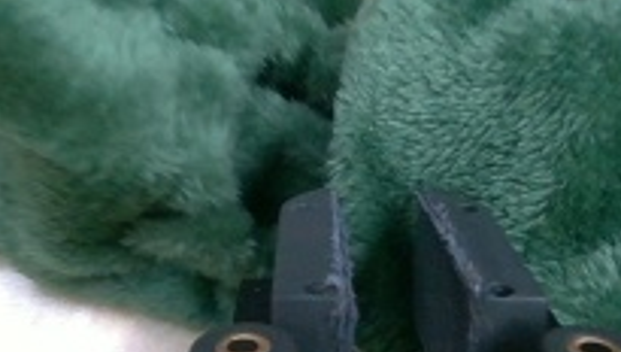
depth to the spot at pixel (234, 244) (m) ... 0.129
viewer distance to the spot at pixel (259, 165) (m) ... 0.136
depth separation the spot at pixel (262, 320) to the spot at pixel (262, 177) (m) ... 0.054
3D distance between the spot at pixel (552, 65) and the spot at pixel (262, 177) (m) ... 0.059
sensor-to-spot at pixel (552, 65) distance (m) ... 0.111
